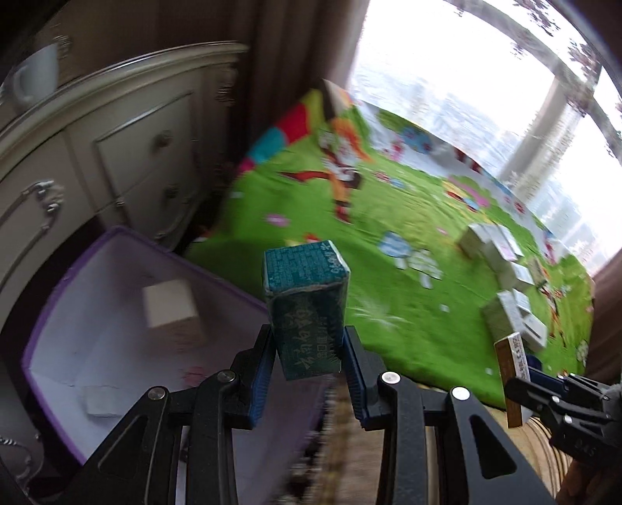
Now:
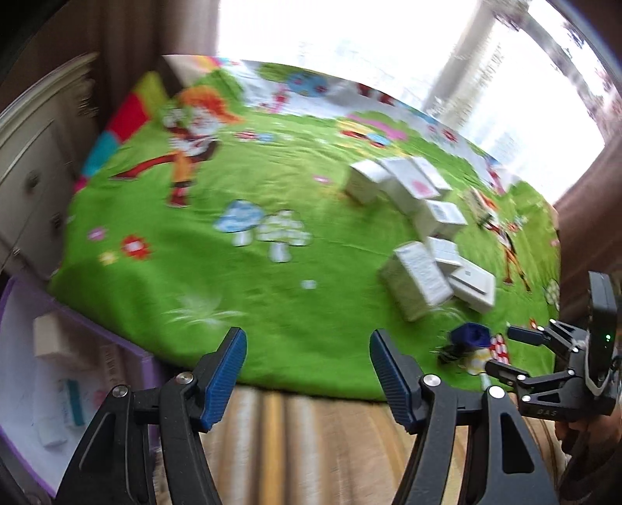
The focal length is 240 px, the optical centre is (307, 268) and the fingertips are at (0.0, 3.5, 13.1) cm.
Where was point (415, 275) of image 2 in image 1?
[508, 313]
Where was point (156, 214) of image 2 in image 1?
[327, 222]
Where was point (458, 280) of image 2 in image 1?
[525, 325]
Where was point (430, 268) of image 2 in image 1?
[515, 310]
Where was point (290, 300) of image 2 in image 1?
[434, 317]
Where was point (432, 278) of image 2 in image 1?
[516, 317]
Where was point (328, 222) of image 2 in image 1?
[451, 265]
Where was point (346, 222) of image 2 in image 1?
[461, 268]
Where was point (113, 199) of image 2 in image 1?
[287, 194]
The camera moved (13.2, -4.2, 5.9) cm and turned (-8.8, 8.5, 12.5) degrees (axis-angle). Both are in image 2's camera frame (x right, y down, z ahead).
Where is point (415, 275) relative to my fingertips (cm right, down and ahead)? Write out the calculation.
Match in image 1: (508, 313)
Lens distortion: too large to triangulate
Estimated depth ≈ 21.3 cm
Right of the camera ≈ 10.3 cm
Down from the camera ≈ 0.7 cm
From the fingertips = (right, down, depth) − fingertips = (10.3, 0.7, 21.3) − (0.0, 3.5, 13.1) = (10.3, -2.8, 8.2) cm
Would closing now pinch that exact spot? no
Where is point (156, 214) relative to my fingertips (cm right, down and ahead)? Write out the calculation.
Match in image 1: (327, 222)
Lens distortion: too large to triangulate
Estimated depth ≈ 22.3 cm
Right of the camera ≈ -16.6 cm
Down from the camera ≈ -5.9 cm
From the fingertips = (right, down, depth) − fingertips = (-16.6, -5.9, 22.3) − (0.0, 3.5, 13.1) = (-16.6, -9.4, 9.2) cm
Would closing now pinch that exact spot? no
